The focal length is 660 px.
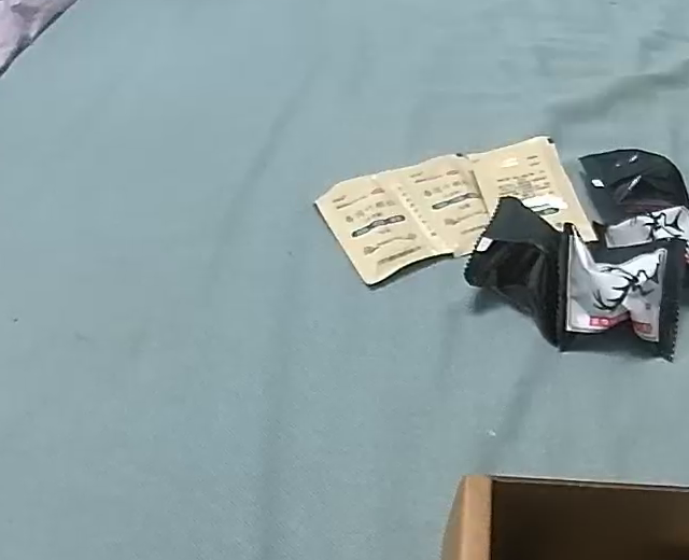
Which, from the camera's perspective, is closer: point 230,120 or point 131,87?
point 230,120

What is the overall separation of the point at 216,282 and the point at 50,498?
13.1 cm

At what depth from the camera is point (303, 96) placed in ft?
1.496

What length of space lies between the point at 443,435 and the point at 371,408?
0.032 m

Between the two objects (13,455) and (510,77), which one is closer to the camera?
(13,455)

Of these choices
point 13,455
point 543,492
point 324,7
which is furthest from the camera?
point 324,7

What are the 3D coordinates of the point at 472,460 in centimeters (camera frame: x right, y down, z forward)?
(5.0, 7.1, 25.2)

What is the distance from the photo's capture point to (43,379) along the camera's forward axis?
304mm

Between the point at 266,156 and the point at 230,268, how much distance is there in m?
0.097

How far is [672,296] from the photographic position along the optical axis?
0.903ft

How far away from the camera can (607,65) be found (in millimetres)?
472

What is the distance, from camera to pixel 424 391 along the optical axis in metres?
0.277

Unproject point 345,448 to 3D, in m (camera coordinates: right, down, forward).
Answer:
(0.000, 0.067, 0.261)

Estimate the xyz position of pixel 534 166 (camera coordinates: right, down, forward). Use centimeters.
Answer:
(10.1, -6.6, 35.5)

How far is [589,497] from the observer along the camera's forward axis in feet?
0.545

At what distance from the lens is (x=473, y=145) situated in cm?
39.8

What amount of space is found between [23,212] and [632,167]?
370 mm

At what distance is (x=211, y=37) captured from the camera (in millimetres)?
550

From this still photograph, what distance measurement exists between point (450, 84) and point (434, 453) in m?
0.291

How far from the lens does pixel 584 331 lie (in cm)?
28.1

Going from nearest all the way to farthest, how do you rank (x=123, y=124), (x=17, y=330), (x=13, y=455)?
(x=13, y=455)
(x=17, y=330)
(x=123, y=124)

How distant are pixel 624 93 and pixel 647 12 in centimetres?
19.1

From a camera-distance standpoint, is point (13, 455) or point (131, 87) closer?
point (13, 455)
